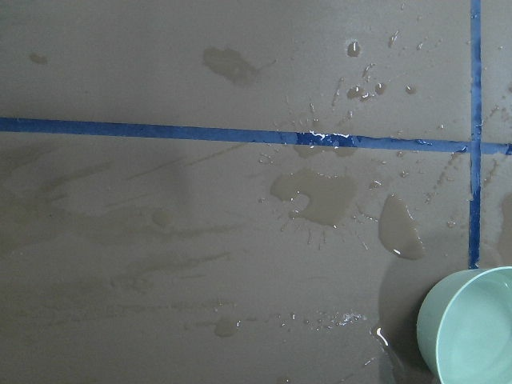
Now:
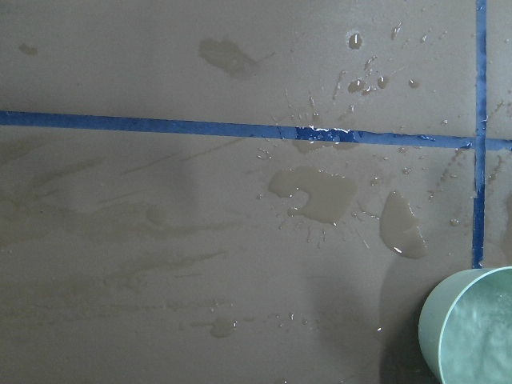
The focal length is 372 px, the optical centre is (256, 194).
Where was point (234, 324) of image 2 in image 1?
[238, 324]
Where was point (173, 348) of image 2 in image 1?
[178, 347]
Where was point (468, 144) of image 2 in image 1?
[463, 148]
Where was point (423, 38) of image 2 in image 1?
[419, 46]
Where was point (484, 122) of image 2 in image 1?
[479, 126]
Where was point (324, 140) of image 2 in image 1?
[324, 145]
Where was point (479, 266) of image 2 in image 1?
[475, 266]
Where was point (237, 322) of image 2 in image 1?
[240, 322]
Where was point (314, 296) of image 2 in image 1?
[315, 296]
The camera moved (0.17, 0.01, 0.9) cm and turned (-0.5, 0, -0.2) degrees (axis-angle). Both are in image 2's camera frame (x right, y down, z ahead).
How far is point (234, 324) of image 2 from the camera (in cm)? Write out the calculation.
Match in image 1: (238, 324)
Lens distortion: small
Corrected for the turn = (238, 324) rotated by (0.5, 0, 0.2) degrees = (238, 320)
Disparity in x = 238 − 234 = 4 px, too small to triangulate
Depth by eye ≈ 28.5 cm
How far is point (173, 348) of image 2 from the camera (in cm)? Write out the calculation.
Match in image 1: (178, 347)
Lens distortion: small
Corrected for the turn = (178, 347) rotated by (0.5, 0, 0.2) degrees = (178, 343)
Disparity in x = 178 − 173 = 5 px, too small to triangulate
Depth by eye ≈ 27.7 cm
